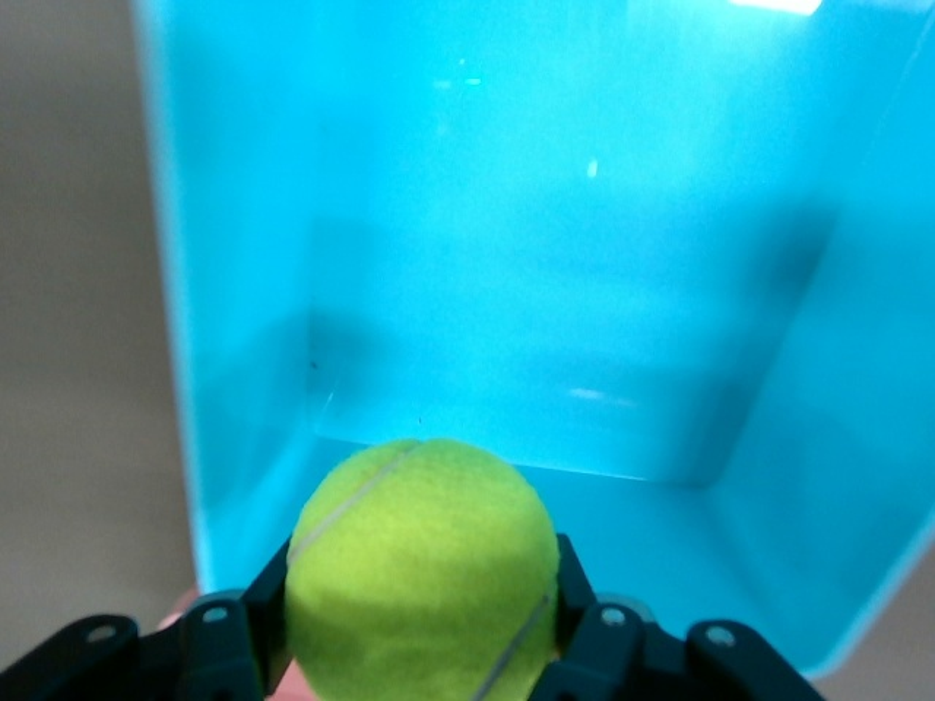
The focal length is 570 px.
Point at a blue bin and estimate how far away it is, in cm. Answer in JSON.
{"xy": [605, 241], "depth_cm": 24.6}
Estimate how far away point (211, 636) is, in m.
0.10
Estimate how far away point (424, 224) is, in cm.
24.3
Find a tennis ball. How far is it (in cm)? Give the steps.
Pixel: (424, 548)
Opposite edges: (288, 570), (557, 570)
Apparent size = 557 - 288 = 269 px
Physical size ≈ 6.1 cm
Depth = focal length * physical size / apparent size = 570 * 6.1 / 269 = 12.9 cm
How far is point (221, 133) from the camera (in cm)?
15.2
